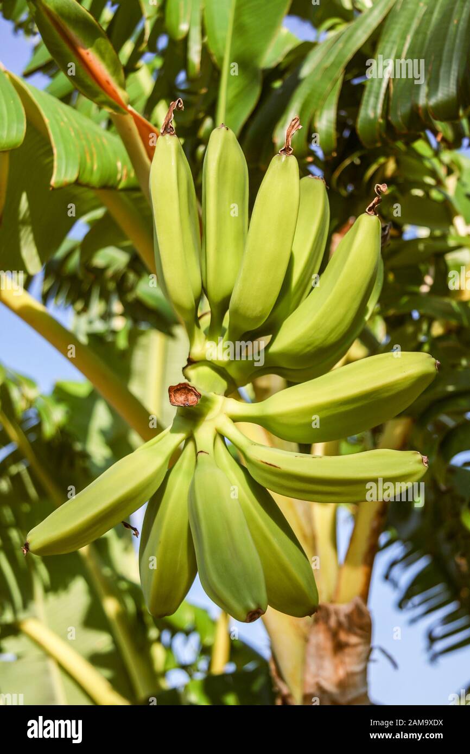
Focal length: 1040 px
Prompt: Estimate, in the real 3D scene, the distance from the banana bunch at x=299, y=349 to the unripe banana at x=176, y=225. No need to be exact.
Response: 12 cm

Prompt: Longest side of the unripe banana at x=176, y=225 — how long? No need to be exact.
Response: 16 cm

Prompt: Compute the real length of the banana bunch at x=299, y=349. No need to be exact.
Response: 33 cm

